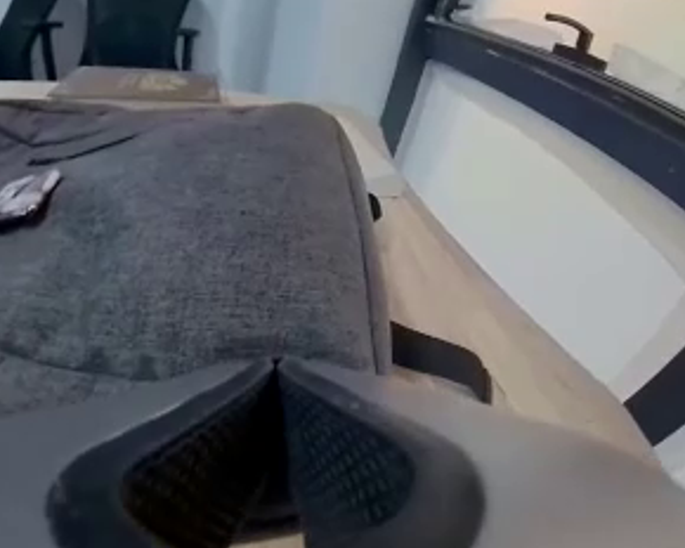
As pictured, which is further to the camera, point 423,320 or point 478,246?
point 478,246

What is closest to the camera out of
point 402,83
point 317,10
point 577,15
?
point 577,15

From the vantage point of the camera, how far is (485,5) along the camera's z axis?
2.263 ft

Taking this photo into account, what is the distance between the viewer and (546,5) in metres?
0.552

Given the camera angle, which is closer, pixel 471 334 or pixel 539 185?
pixel 471 334

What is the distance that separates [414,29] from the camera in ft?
2.617

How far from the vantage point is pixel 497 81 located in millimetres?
648

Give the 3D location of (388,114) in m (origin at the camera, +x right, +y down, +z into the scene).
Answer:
(0.147, -0.459, 0.977)

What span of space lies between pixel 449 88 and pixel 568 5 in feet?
1.120

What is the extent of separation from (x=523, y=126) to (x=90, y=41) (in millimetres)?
1702

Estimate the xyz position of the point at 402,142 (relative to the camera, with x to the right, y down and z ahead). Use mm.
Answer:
(193, -392, 1043)

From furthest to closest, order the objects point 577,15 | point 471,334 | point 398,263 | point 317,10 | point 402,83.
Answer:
point 402,83
point 317,10
point 577,15
point 398,263
point 471,334

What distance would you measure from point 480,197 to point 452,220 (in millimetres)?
115

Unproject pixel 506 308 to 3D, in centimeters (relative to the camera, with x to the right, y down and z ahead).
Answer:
(13.9, 3.2, 30.3)

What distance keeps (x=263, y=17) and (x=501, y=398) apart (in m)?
1.571

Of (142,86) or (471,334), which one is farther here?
(142,86)

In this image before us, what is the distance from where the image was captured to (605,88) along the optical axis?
0.452 metres

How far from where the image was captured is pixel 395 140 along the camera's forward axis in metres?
1.042

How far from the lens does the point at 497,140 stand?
70.3cm

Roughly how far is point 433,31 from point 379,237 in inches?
29.84

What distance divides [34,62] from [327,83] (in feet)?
4.626

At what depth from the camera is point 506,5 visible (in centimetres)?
63.7

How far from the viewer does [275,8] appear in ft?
4.009
